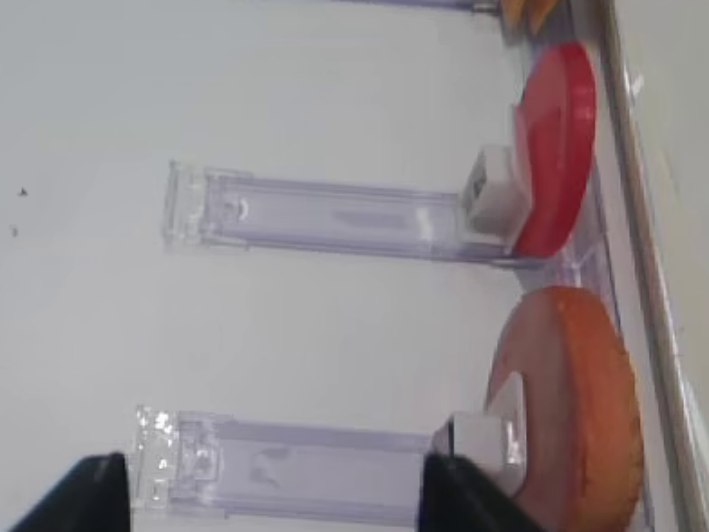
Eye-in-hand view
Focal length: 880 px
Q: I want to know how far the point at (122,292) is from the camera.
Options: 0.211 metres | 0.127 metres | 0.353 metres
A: 0.353 metres
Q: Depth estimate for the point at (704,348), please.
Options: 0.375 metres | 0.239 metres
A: 0.375 metres
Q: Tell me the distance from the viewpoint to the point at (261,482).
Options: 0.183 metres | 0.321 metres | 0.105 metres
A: 0.321 metres
